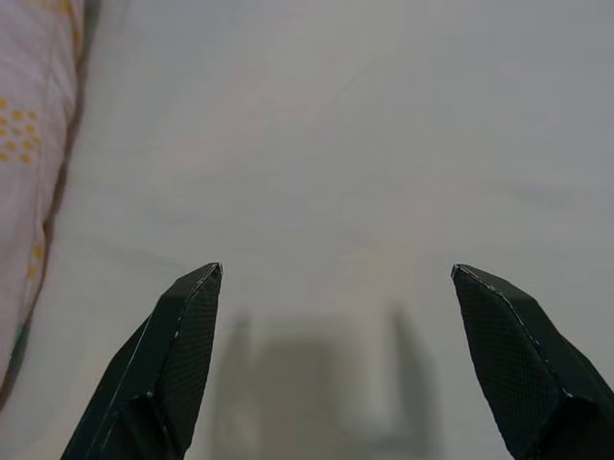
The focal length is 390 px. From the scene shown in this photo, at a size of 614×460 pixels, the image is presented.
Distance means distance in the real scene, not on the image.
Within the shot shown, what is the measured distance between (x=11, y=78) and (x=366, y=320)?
327 millimetres

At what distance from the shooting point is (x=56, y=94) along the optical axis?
1.081 feet

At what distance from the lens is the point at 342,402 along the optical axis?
169 mm

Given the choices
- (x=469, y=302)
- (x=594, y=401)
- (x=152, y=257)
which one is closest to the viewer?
(x=594, y=401)

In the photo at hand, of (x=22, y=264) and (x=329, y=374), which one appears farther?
(x=22, y=264)

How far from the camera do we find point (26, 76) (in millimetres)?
317

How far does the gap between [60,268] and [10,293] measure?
3.8 centimetres

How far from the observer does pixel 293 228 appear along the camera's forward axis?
0.209 metres

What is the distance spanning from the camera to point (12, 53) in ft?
1.018

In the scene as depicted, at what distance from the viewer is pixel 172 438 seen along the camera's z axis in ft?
0.235

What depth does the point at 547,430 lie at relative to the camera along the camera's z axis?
2.72 inches

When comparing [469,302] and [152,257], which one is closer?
[469,302]

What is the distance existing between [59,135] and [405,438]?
333mm

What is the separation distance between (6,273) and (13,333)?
0.036 m

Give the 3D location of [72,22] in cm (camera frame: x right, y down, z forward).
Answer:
(-23.3, -19.9, 38.3)

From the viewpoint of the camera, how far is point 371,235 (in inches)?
7.76

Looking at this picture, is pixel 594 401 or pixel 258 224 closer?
pixel 594 401

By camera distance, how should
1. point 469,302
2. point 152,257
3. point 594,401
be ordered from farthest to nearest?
point 152,257 → point 469,302 → point 594,401

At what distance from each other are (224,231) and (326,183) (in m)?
0.064

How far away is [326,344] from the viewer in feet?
0.592

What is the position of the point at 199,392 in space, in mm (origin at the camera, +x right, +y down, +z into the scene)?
(-25, 38, 87)

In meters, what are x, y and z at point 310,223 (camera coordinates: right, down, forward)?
(0.001, 0.000, 0.208)

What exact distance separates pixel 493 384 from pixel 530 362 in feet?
0.059
